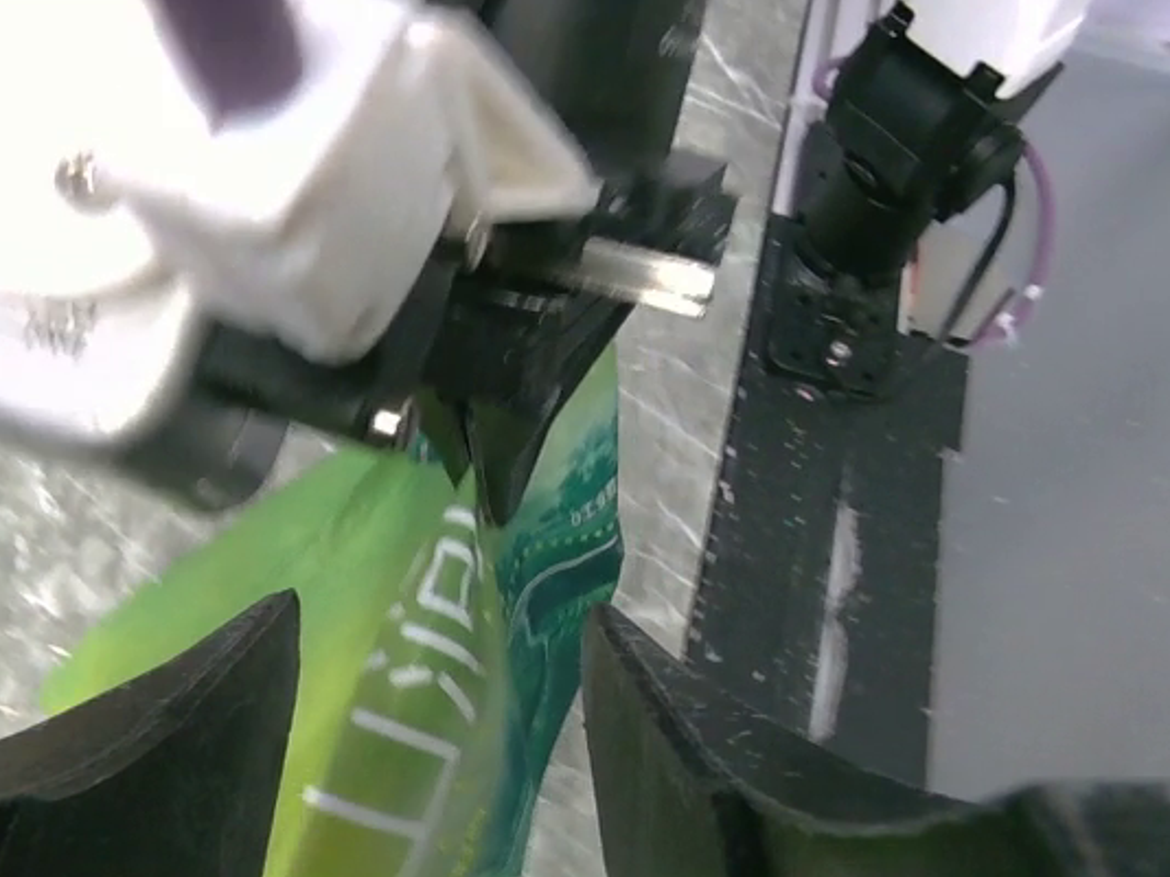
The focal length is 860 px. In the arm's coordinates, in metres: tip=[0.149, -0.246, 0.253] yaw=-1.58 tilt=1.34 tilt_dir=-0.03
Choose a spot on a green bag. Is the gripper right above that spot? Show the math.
Green bag: pixel (441, 617)
Going straight down, the gripper lands at: (436, 686)
Gap right in the picture ≈ 0.001 m
Gap up in the picture ≈ 0.015 m
Picture right, in the arm's axes = (cos(yaw), sin(yaw)) = (cos(-1.58), sin(-1.58)) = (-0.009, -1.000)
Picture up, in the arm's axes = (-sin(yaw), cos(yaw)) = (1.000, -0.009)
Move = gap right * picture right + gap up * picture up = 0.001 * (-0.009, -1.000) + 0.015 * (1.000, -0.009) = (0.015, -0.001) m
Target = tip + move = (0.149, -0.246) + (0.015, -0.001) = (0.164, -0.247) m
Distance to move = sqrt(0.015^2 + (-0.001)^2) = 0.015 m
Lined up (within 0.02 m)? 0.015 < 0.02, so yes
